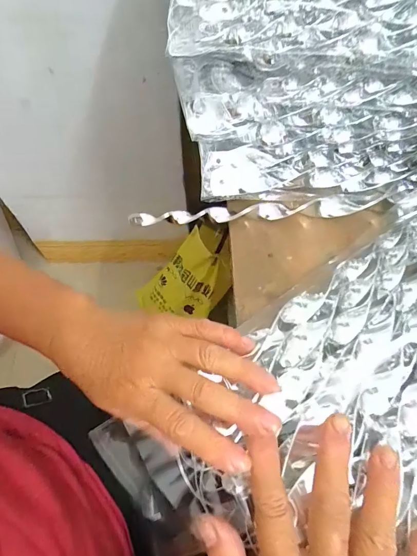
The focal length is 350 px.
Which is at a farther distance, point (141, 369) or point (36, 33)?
point (36, 33)

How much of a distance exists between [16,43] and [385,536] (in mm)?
722

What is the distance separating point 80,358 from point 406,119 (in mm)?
333

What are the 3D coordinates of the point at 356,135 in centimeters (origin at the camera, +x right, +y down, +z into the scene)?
(13.5, -13.0, 32.2)

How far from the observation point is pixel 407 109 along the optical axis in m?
0.295

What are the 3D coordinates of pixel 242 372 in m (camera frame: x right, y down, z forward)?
(0.022, 0.061, 0.226)

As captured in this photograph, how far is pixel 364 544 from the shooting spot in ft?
0.600

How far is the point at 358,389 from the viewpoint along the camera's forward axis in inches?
9.54

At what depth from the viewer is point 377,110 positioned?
0.971ft

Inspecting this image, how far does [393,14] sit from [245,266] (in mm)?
209

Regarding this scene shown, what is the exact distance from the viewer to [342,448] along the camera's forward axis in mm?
203

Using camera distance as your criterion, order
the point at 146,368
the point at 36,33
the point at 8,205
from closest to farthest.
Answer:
the point at 146,368 < the point at 36,33 < the point at 8,205

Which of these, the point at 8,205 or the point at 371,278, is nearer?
the point at 371,278

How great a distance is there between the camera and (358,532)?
0.611 ft

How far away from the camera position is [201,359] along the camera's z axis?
0.230m

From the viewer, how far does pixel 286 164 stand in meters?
0.335

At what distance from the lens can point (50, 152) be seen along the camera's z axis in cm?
74.6

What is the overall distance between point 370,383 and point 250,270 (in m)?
0.129

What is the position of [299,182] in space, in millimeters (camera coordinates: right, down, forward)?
(86, -90, 332)

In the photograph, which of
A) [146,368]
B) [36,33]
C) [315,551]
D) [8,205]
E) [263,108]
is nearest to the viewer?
[315,551]

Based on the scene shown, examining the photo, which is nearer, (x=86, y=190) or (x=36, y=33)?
(x=36, y=33)

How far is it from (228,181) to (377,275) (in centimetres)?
15.3

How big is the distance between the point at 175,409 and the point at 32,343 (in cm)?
11.6
